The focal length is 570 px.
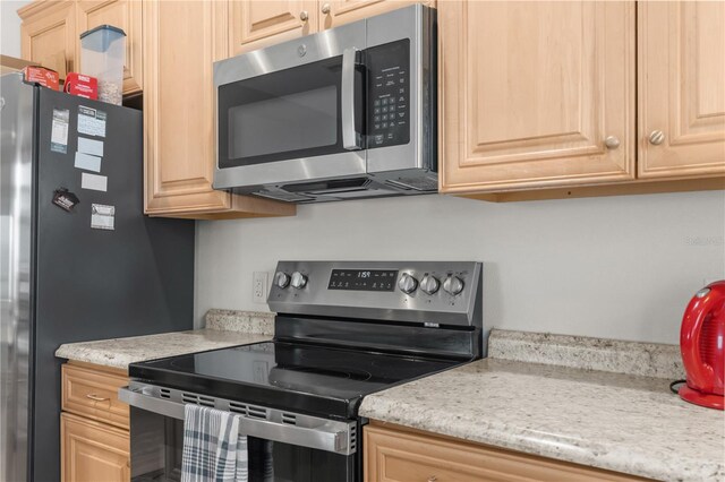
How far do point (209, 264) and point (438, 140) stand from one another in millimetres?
1289

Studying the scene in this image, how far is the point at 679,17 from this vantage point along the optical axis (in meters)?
1.10

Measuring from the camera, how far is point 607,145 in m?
1.17

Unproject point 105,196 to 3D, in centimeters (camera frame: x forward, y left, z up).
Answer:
(200, 90, 16)

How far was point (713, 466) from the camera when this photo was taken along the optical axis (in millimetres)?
808

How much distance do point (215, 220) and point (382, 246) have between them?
0.82m

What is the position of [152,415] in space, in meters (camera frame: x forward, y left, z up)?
(1.55, 0.57, -0.48)

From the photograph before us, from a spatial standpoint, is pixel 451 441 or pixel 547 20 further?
pixel 547 20

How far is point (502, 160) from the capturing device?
51.6 inches

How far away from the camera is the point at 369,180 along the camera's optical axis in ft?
5.16

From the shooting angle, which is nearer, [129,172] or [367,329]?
[367,329]

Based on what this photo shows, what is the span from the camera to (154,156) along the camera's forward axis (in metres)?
2.07

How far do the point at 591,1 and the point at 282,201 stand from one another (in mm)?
1214

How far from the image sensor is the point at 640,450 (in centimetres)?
86

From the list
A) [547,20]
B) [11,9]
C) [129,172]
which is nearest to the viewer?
[547,20]

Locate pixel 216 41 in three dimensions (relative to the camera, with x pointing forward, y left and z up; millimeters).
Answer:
(1879, 482, 662)

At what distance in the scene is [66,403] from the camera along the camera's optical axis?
1.86 m

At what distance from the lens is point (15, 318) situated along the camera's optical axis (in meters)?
1.79

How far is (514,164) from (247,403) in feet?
2.71

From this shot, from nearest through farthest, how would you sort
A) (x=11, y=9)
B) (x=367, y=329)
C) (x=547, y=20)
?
(x=547, y=20) < (x=367, y=329) < (x=11, y=9)

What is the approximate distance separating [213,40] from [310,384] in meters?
1.21

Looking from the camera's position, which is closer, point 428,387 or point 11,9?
point 428,387

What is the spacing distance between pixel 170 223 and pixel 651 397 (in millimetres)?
1775
